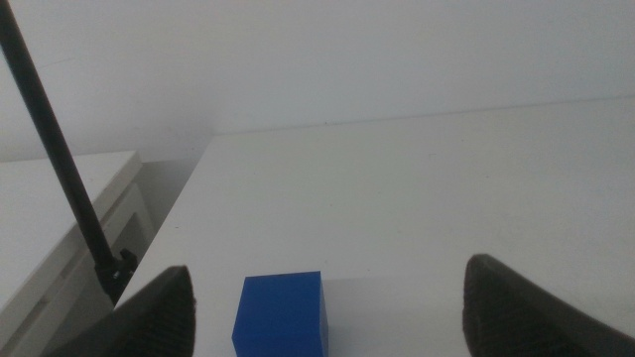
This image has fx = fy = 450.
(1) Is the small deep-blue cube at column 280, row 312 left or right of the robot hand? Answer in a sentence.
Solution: Aligning the TCP with the small deep-blue cube at column 280, row 312 requires a shift to the left.
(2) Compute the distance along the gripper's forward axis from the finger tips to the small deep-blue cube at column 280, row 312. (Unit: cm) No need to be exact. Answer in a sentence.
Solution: The remaining forward travel before the fingers are even with the small deep-blue cube at column 280, row 312 is 12cm.
